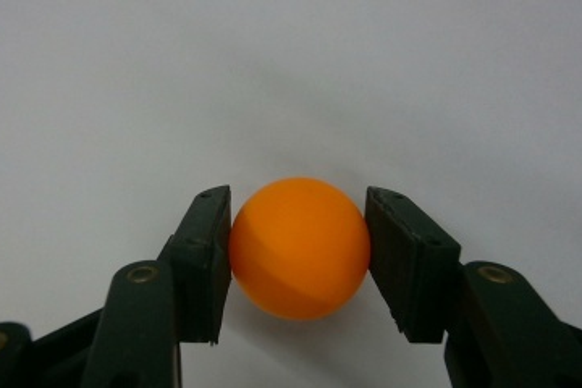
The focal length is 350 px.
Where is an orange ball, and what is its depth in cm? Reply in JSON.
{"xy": [299, 238], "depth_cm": 7.9}
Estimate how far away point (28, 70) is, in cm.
14.9
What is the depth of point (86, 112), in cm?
14.4
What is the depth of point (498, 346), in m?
0.050
